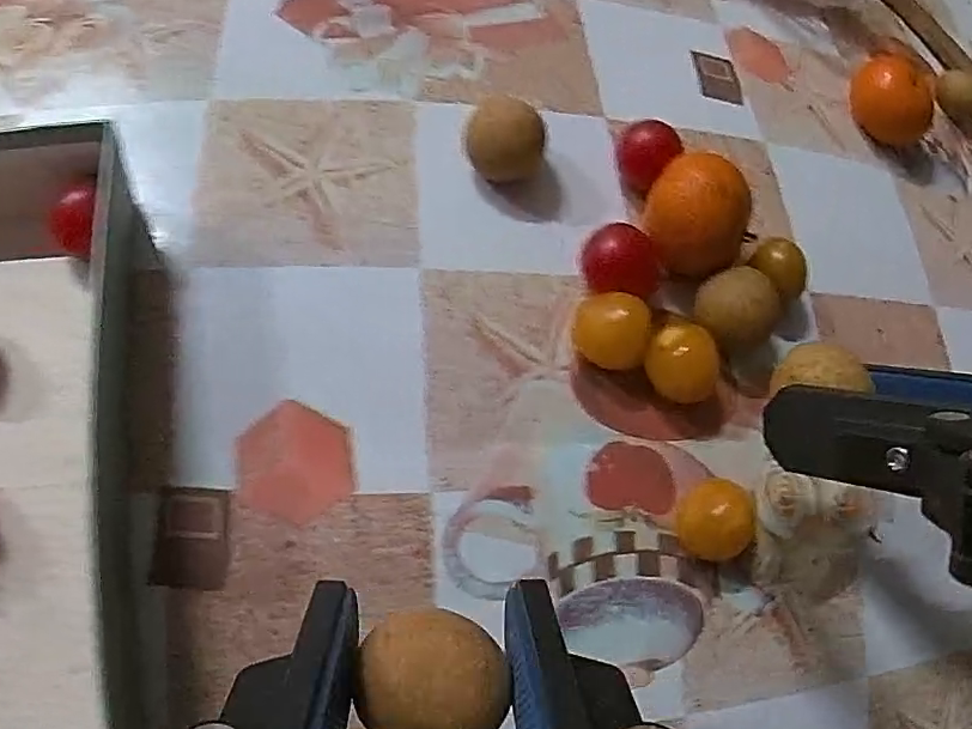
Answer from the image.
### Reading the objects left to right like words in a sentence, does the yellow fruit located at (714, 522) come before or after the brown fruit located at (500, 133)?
after

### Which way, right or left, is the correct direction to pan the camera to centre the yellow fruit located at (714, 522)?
right

